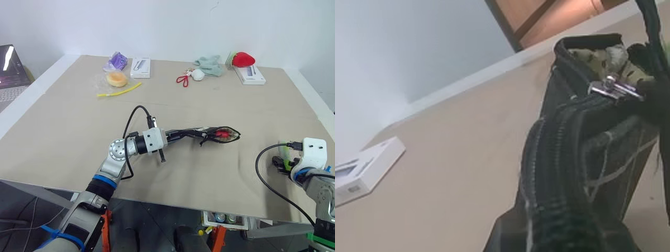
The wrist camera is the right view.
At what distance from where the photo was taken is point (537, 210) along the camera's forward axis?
0.223 feet

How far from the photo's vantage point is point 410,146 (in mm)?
665

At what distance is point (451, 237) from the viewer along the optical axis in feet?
1.15

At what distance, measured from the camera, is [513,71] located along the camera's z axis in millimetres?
716

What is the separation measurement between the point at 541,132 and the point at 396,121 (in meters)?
0.80

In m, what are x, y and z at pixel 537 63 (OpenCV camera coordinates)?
(0.046, -0.079, 0.666)

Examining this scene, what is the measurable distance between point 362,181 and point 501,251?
52.6 centimetres

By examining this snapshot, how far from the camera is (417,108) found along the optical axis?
0.88m

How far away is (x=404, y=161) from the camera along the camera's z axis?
0.61 meters

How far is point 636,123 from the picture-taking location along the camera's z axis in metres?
0.11

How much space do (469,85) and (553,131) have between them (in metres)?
0.74

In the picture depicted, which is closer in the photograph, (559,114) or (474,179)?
(559,114)

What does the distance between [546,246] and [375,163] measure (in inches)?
21.65

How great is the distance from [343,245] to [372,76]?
16.95 inches

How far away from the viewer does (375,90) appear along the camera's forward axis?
0.85 metres

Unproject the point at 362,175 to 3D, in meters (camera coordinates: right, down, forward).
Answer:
(-0.160, 0.057, 0.570)

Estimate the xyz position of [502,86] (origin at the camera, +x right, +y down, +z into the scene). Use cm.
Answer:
(0.0, -5.0, 66.9)

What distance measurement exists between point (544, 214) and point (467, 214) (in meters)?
0.31

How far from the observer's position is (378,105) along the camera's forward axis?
0.84 metres
